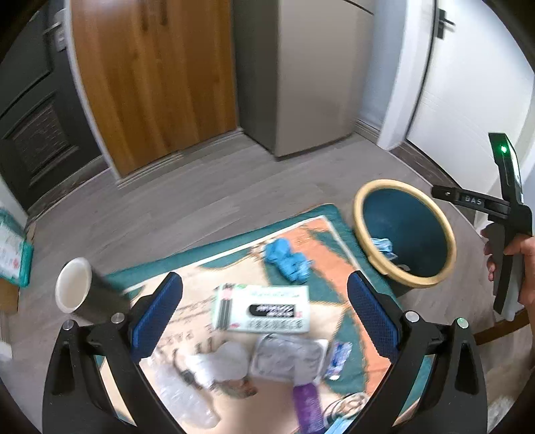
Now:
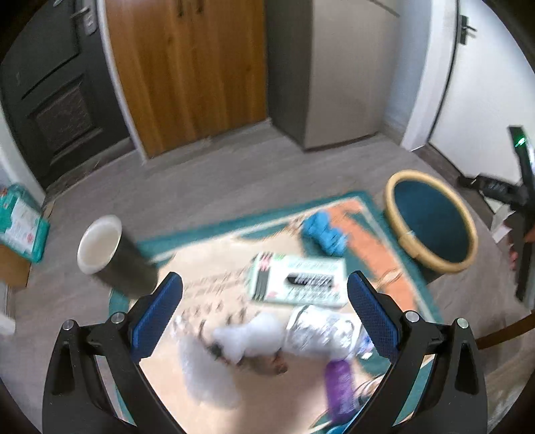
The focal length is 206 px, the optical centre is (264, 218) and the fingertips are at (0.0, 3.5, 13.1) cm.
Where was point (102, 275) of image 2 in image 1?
[79, 313]
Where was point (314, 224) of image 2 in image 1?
[275, 252]
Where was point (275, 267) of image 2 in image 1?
[237, 298]
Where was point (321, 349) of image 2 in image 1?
[287, 373]
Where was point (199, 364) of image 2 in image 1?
[175, 388]
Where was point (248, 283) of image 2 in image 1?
[213, 314]
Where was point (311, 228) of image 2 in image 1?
[272, 255]
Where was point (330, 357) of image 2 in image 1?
[296, 382]
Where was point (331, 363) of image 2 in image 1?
[298, 386]
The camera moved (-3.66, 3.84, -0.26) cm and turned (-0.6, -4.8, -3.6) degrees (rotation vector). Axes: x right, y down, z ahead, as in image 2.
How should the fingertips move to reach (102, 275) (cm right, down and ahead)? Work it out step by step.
In image 1: (79, 313)
Lens distortion: too large to triangulate
Depth by eye ~ 18.5 cm
Right of the camera ~ -19.7 cm
Down from the camera ~ 6.9 cm
Offset = (right, down, depth) - fingertips = (-19.7, 6.9, 18.5) - (0.0, 3.5, 13.1) = (-19.7, 3.4, 5.4) cm
Between the fingers? no
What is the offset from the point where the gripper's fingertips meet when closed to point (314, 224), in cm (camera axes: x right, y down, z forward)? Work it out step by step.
In image 1: (275, 252)
Lens distortion: small
Corrected for the turn = (275, 252) rotated by (0.6, 4.8, 3.6) degrees = (290, 251)
Parallax in y = 251 - 224 = 27 px
Pixels from centre = 251 - 218 = 33 px
Depth = (focal length * move down - pixels from centre * move ahead) / parallax = (206 * 3.84 - 33 * (-0.26)) / 27 = (791.04 - (-8.58)) / 27 = 799.62 / 27 = 29.6 cm
Right of the camera = (x - centre x) * depth / focal length = (314 - 264) * 29.6 / 206 = 7.2 cm
Down from the camera = (y - centre y) * depth / focal length = (224 - 218) * 29.6 / 206 = 0.9 cm
Offset = (right, down, depth) - fingertips = (7.2, 0.9, 29.6) - (0.0, 3.5, 13.1) = (7.2, -2.6, 16.5) cm
Between the fingers? no
